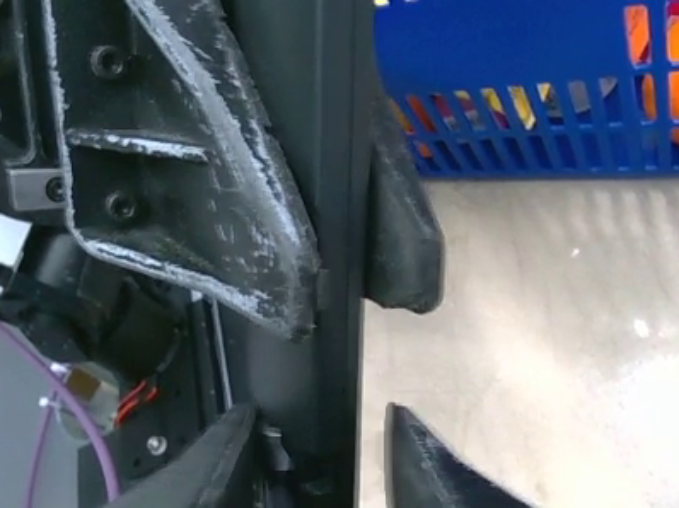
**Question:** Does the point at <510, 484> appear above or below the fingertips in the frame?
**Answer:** The point at <510, 484> appears below the fingertips in the frame.

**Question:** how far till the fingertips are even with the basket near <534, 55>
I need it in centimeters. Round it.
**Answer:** Approx. 23cm.

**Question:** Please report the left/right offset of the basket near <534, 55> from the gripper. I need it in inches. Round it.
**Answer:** 4in right, roughly.

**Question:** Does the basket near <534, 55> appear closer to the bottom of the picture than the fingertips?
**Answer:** No.

